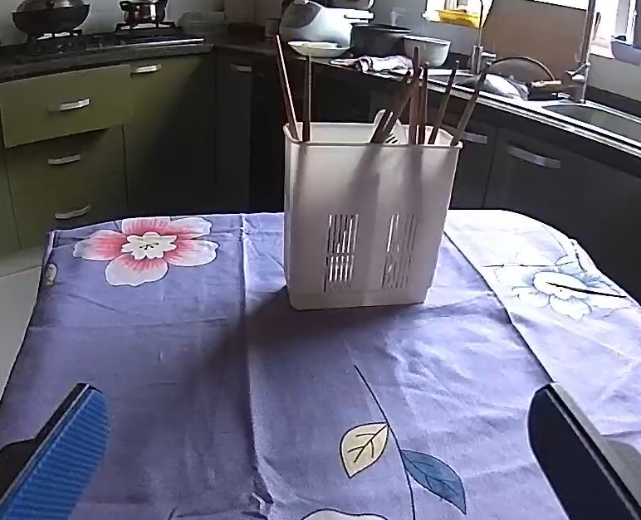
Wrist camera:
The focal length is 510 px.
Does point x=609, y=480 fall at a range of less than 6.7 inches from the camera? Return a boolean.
True

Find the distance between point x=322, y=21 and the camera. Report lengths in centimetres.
162.1 centimetres

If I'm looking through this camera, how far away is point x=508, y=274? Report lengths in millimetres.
541 millimetres

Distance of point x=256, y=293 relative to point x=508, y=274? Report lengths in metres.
0.275 metres

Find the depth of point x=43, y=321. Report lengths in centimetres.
41.5 centimetres

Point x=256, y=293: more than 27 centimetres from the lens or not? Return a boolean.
True

